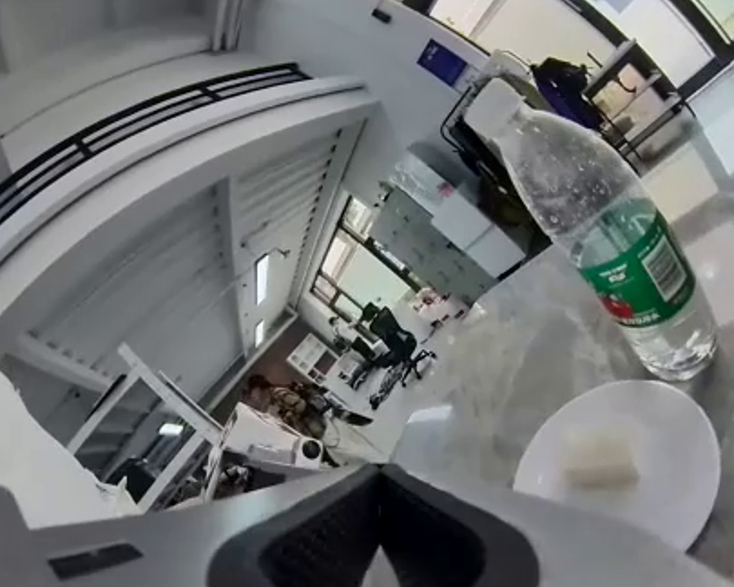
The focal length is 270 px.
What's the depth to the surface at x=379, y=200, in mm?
3819
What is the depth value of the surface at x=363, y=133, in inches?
136.7
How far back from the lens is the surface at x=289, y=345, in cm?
477.0
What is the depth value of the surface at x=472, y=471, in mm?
258
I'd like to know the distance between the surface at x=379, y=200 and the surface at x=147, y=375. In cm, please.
342.6
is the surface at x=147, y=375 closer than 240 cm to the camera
Yes.
